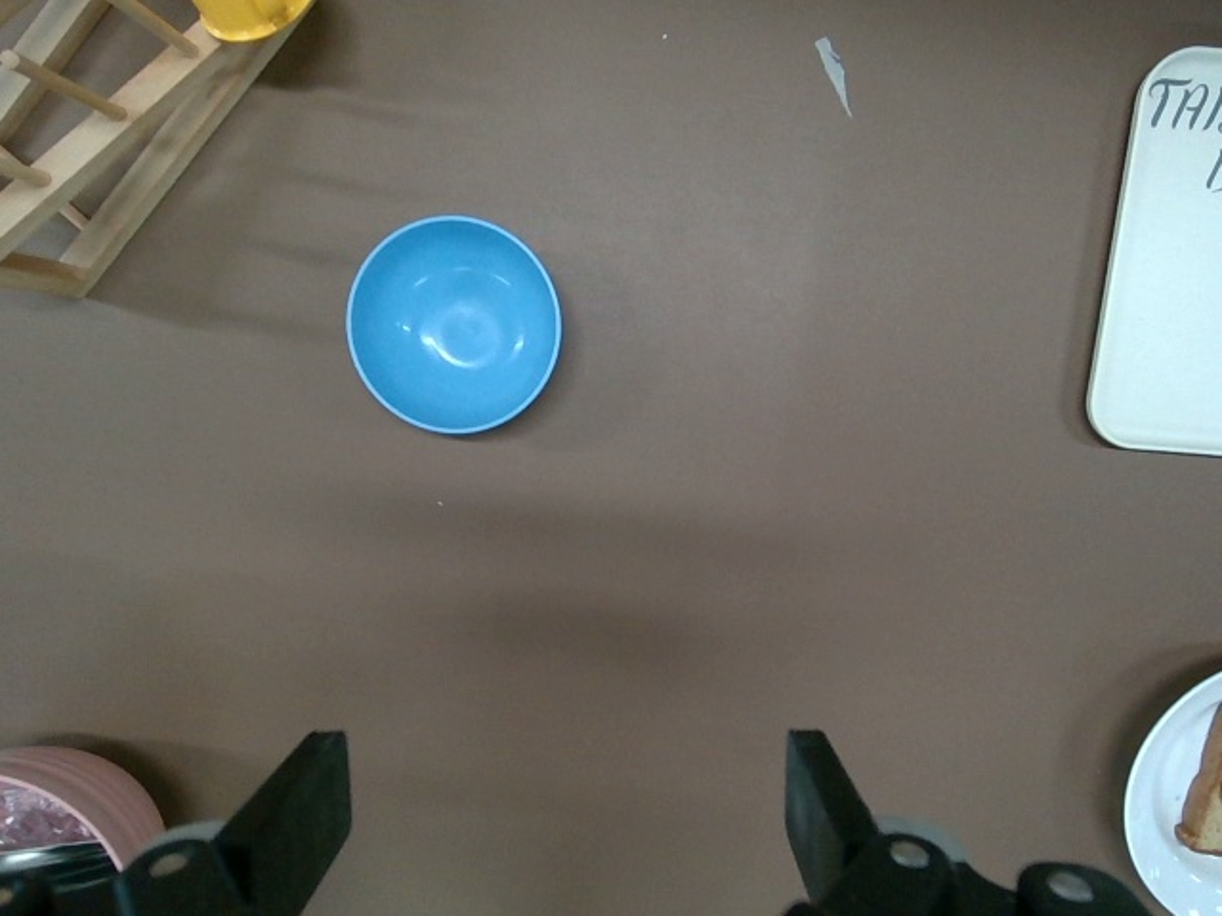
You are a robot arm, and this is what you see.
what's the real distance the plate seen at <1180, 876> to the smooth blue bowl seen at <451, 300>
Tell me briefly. 678 mm
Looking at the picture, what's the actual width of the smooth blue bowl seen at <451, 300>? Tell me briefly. About 132 mm.
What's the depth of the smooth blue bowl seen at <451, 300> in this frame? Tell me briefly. 494 mm from the camera.
